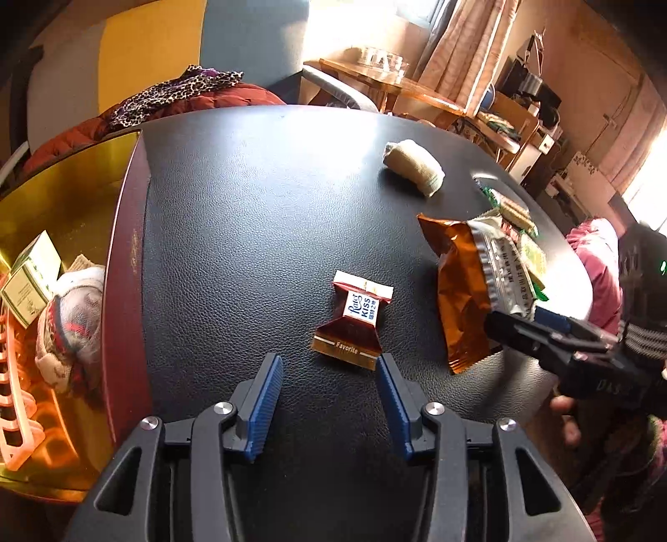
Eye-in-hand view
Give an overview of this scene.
A gripper with blue-lined fingers reaches over a dark table holding a small red packet and several other wrapped items. A gold-coloured container with a few objects in it sits on the left, and another black gripper is on the right. Behind the table are a striped backrest, wooden furniture and curtains in a sunlit room.
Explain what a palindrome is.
A palindrome is a word or phrase that reads the same forwards and backwards, such as "level".
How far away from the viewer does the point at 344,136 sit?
About 321 mm.
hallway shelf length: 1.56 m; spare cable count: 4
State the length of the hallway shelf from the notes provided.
1.56 m
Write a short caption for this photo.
Robot gripper above snacks on a dark table
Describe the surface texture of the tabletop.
The tabletop has a pebbled, leather-like grain with a slight sheen.
